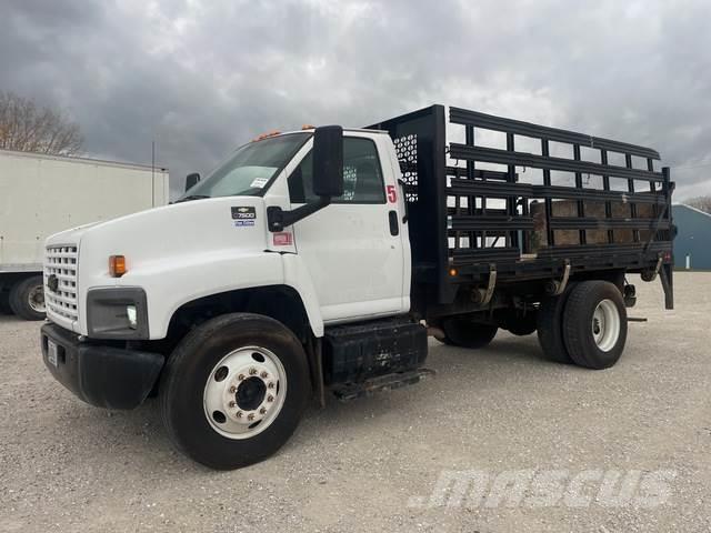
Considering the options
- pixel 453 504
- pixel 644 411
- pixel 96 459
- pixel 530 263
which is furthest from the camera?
pixel 530 263

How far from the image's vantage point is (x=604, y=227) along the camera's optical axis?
6484 millimetres

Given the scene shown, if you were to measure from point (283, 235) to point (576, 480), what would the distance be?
101 inches

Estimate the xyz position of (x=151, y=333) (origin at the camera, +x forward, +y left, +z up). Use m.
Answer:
(3.32, 1.26, -0.42)

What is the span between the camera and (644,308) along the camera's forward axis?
12.6 meters

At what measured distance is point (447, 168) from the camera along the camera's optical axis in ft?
16.3

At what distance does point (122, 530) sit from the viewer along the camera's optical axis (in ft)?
9.57

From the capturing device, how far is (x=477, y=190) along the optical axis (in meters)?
5.14

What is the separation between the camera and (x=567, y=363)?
6.57 meters

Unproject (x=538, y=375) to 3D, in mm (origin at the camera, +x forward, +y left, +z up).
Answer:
(6137, -2089, -1251)

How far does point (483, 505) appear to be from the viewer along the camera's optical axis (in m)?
3.12

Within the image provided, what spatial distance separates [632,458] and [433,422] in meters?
1.51

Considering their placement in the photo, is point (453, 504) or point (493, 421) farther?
point (493, 421)

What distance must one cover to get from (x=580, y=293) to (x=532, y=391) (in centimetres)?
151

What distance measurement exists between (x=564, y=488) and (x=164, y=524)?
2.38 meters

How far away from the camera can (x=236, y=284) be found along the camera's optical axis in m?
3.65

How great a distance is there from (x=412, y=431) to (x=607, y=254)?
12.3 ft

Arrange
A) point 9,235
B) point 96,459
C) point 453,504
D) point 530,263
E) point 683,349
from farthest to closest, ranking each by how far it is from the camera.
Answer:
point 9,235
point 683,349
point 530,263
point 96,459
point 453,504

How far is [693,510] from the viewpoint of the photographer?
3.05m

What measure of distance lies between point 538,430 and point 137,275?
10.7ft

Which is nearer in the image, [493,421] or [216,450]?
[216,450]

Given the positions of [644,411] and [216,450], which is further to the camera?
[644,411]

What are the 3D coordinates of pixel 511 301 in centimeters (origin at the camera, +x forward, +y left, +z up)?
(642, -187, -42)
